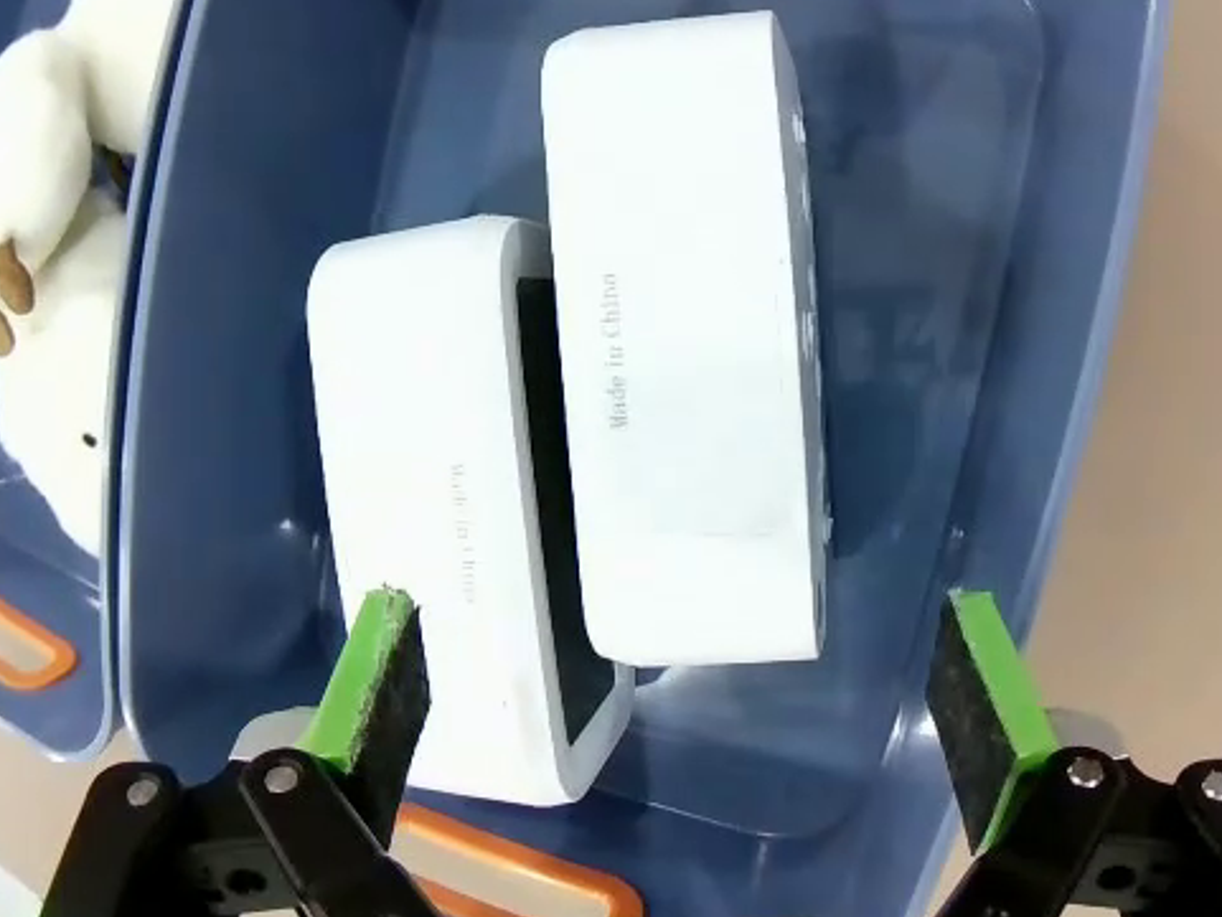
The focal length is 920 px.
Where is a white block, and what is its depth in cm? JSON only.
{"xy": [682, 214], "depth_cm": 17.3}
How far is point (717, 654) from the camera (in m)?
0.181
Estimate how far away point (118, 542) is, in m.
0.202
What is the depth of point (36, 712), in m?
0.225
